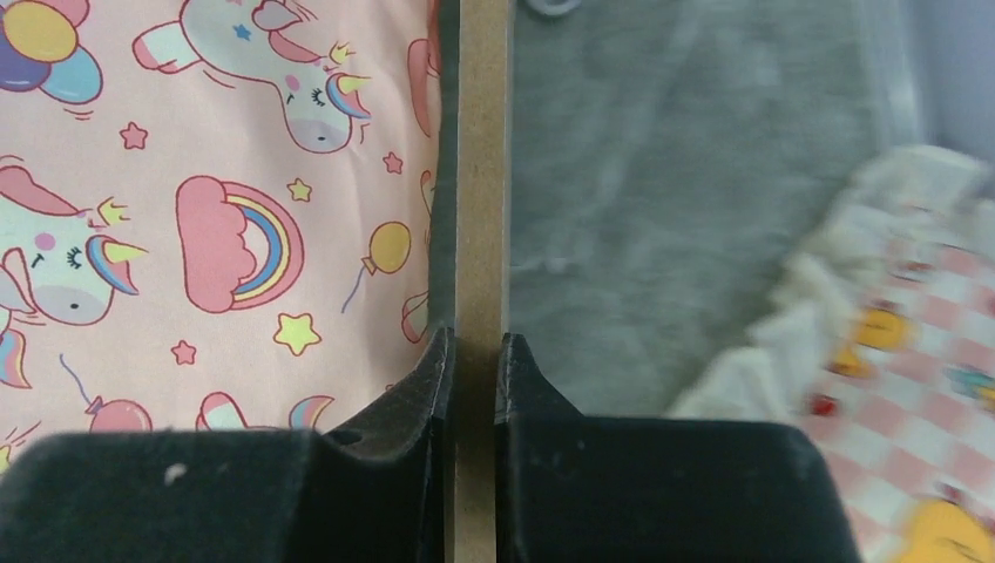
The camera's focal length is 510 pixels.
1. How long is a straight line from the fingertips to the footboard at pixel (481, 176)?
49mm
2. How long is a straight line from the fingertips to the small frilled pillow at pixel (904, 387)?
197mm
